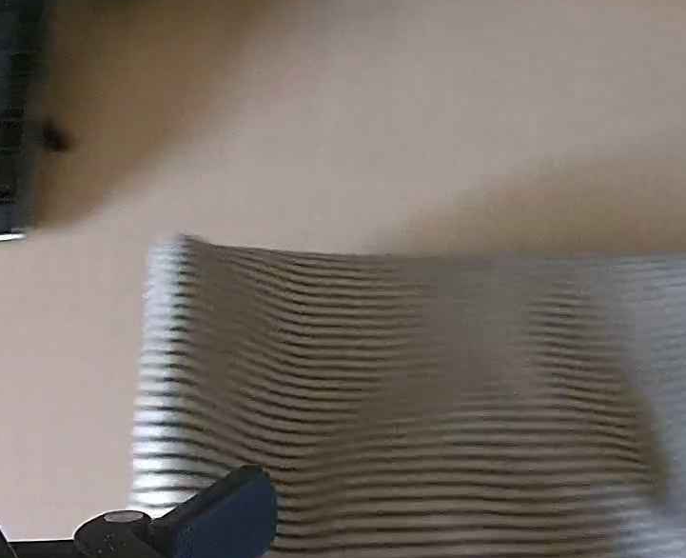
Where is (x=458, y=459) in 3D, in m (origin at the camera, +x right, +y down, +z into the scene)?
(0.029, 0.046, 0.177)

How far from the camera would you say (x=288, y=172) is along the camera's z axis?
28.5cm

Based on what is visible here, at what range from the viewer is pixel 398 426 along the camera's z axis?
18.3 cm

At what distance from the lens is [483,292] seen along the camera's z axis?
0.217 m

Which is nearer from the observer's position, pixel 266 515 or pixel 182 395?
pixel 266 515

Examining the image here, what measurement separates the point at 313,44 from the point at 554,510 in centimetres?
23.5

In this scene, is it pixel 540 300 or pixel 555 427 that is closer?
pixel 555 427

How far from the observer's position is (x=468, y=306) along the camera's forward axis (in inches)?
8.38

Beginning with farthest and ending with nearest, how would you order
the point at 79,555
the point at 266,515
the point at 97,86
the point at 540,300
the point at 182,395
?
the point at 97,86
the point at 540,300
the point at 182,395
the point at 266,515
the point at 79,555

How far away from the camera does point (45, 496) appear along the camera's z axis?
0.766 feet

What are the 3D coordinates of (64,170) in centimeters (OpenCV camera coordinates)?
(-12.5, -4.7, 29.8)

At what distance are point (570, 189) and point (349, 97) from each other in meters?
0.102

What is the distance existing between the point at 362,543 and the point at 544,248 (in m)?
0.144

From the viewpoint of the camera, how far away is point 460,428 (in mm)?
183

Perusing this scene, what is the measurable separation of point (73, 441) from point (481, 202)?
7.03 inches

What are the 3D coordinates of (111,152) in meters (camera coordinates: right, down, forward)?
(-0.103, -0.055, 0.300)

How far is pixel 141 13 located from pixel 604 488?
311 millimetres

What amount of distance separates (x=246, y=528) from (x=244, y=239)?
16.4 centimetres

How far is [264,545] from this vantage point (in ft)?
0.415

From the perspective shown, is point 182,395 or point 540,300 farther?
point 540,300

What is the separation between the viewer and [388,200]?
274mm

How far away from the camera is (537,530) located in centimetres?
16.6

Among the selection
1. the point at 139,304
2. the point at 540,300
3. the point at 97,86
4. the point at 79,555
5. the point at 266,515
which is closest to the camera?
the point at 79,555
